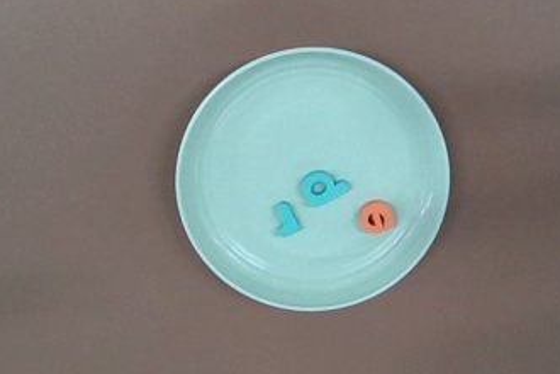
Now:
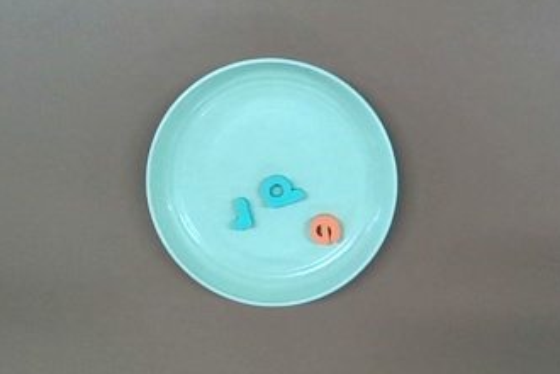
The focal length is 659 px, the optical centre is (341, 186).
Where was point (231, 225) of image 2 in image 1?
[276, 232]
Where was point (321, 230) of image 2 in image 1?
[373, 219]
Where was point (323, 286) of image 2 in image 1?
[387, 276]
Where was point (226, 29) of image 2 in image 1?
[229, 23]
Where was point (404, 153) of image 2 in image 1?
[450, 125]
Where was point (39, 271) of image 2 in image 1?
[83, 317]
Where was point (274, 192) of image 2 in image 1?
[316, 190]
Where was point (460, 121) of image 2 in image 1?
[502, 74]
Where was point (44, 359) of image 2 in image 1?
out of view
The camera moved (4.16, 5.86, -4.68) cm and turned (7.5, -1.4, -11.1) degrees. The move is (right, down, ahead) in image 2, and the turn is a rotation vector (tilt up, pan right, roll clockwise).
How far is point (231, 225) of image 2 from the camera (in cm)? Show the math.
Same point in image 1: (276, 232)
Lens distortion: small
With the camera's turn undone = (276, 232) rotated by (-7.5, 1.4, 11.1) degrees = (275, 307)
Disparity in y = 307 - 225 = 82 px
Pixels from centre = 307 - 186 = 121 px
Depth = (focal length × move down - pixels from centre × move ahead) / disparity = (659 × 5.86 - 121 × (-4.68)) / 82 = (3861.74 - (-566.28)) / 82 = 4428.02 / 82 = 54.0 cm
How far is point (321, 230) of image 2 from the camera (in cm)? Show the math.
Same point in image 1: (373, 219)
Lens distortion: small
With the camera's turn undone = (373, 219) rotated by (-7.5, 1.4, 11.1) degrees = (374, 313)
Disparity in y = 313 - 230 = 83 px
Pixels from centre = 313 - 186 = 127 px
Depth = (focal length × move down - pixels from centre × move ahead) / disparity = (659 × 5.86 - 127 × (-4.68)) / 83 = (3861.74 - (-594.36)) / 83 = 4456.1 / 83 = 53.7 cm
